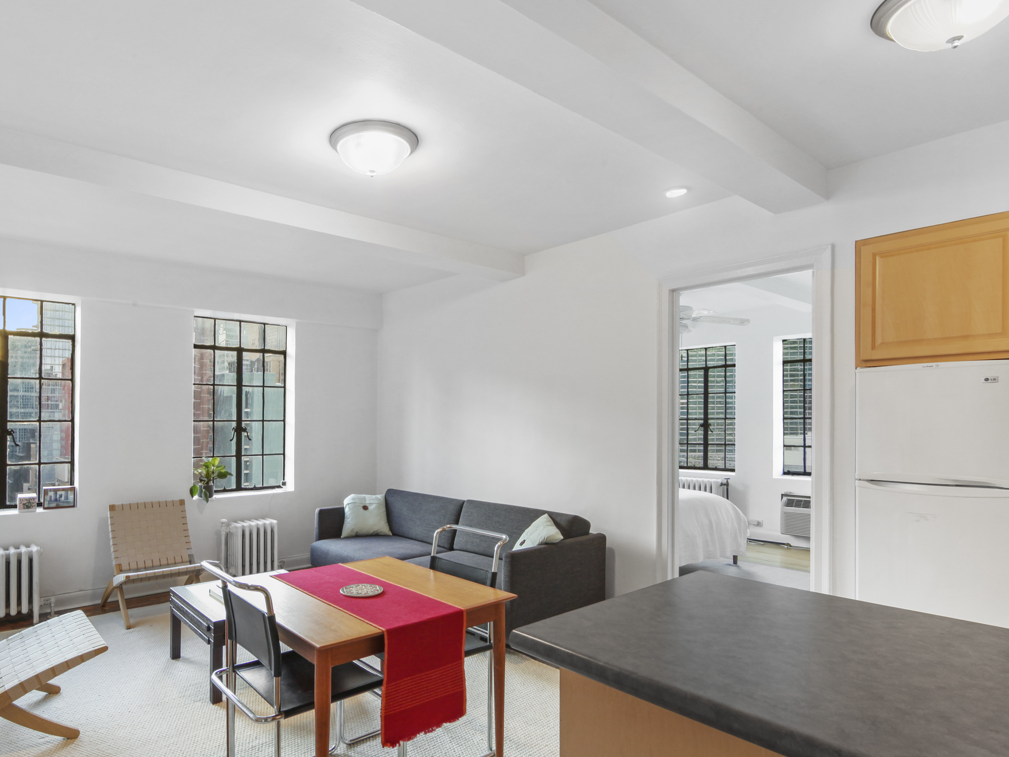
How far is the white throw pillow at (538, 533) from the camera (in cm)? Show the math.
Edge pixels: (513, 547), (563, 535)
Physical size ≈ 33.5 cm
Size in the image = √((563 - 513)² + (547 - 535)²) = 51 px
Focal length ≈ 640 px
Distance = focal length × physical size / size in the image = 640 × 33.5 / 51 = 420.4 cm
